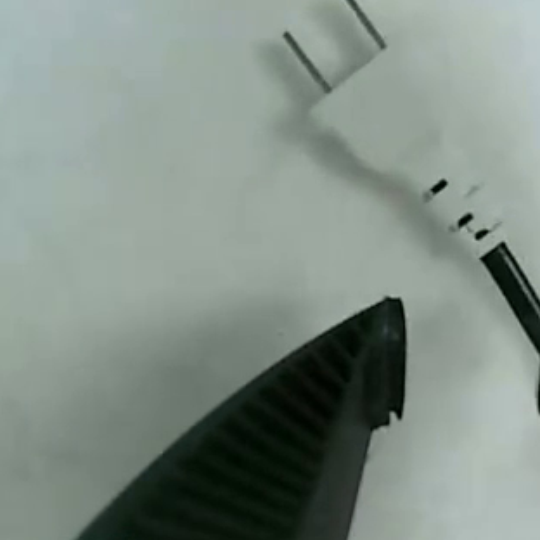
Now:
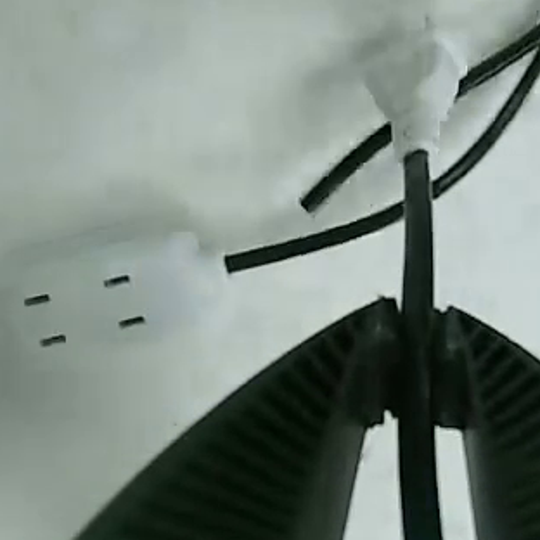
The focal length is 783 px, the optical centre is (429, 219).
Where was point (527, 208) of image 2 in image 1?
out of view
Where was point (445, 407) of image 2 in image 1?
on the gripper
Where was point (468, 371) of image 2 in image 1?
on the gripper
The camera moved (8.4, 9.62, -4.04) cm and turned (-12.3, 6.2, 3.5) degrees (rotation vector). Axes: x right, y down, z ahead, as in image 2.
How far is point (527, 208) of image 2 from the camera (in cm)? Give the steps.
Match in image 1: out of view, so can't triangulate
Depth by eye ≈ 22.3 cm
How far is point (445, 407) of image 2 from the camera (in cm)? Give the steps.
Match in image 1: it moves with the camera, so can't triangulate
Depth by eye ≈ 12.3 cm
